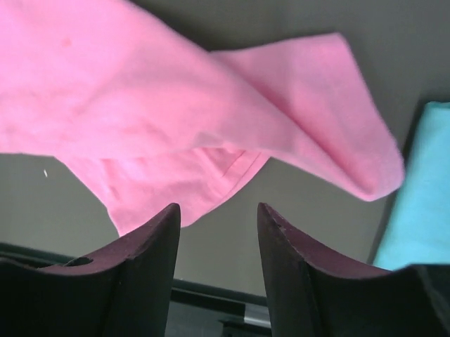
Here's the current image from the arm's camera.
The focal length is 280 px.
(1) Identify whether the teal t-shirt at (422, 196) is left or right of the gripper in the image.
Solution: Right.
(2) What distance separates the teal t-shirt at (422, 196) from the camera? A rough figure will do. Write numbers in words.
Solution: Twenty centimetres.
